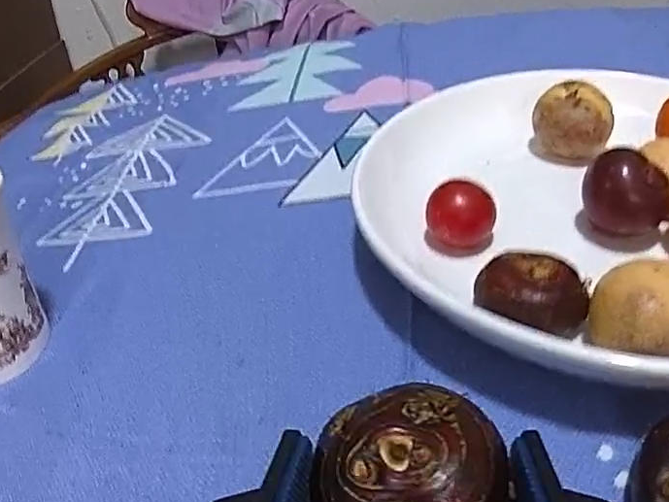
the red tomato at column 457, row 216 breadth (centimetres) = 3
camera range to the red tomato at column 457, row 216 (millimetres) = 245
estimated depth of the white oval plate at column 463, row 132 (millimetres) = 326
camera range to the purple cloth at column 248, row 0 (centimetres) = 93
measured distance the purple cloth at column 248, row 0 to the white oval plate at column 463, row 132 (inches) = 32
